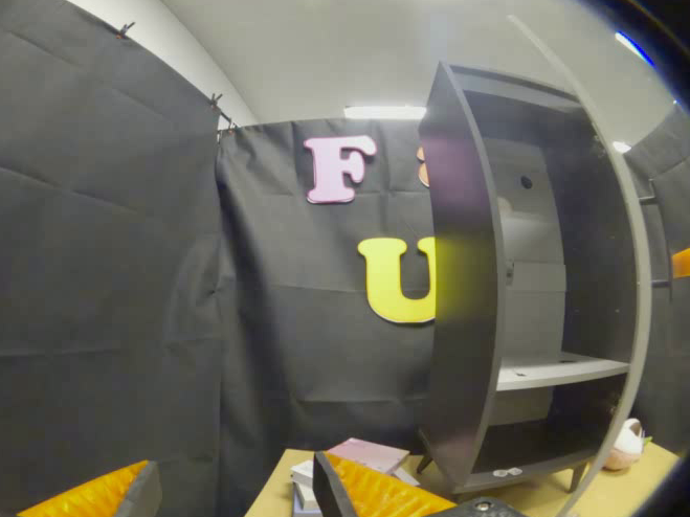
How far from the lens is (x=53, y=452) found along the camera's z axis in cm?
36.0

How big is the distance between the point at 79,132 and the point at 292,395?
3.571ft

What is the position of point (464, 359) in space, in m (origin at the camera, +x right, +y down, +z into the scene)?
(0.239, 0.202, 0.584)

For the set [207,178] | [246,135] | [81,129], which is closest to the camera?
[81,129]

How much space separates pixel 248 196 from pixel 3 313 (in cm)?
102.8

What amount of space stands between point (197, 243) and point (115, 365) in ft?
1.864

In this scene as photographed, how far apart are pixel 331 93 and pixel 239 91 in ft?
2.990

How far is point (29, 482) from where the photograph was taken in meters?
0.270

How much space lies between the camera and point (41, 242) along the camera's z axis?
441 mm

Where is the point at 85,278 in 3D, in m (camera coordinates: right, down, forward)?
(-0.544, 0.042, 0.551)

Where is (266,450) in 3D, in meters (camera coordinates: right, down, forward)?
(-0.221, 0.762, 0.972)

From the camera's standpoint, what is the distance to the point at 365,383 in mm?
1044

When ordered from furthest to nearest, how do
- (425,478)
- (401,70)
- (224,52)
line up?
(401,70)
(224,52)
(425,478)

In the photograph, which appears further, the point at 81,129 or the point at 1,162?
the point at 81,129

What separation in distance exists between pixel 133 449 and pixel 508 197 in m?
1.234

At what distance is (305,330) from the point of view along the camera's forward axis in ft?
3.596

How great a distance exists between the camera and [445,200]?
0.739 m

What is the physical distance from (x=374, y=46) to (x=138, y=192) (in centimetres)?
255.3

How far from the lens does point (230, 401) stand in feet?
3.258

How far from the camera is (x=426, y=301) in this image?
115.0 cm

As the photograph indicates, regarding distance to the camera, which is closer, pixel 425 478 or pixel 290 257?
pixel 425 478

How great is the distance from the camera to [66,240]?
0.507 m
